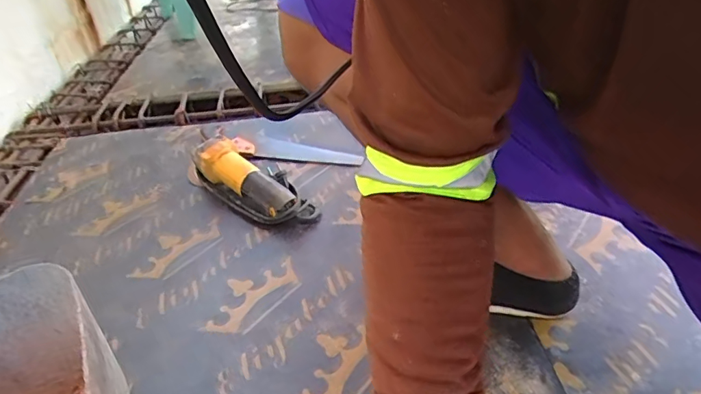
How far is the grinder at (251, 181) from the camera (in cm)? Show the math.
Opposite edges: (193, 150), (313, 221)
True size ≈ 24.7 cm
Size in pixels = √((313 − 193)² + (221 − 150)²) = 139 px
Focal length ≈ 500 px
Distance = focal length × true size ÷ size in pixels = 500 × 24.7 ÷ 139 = 88.8 cm
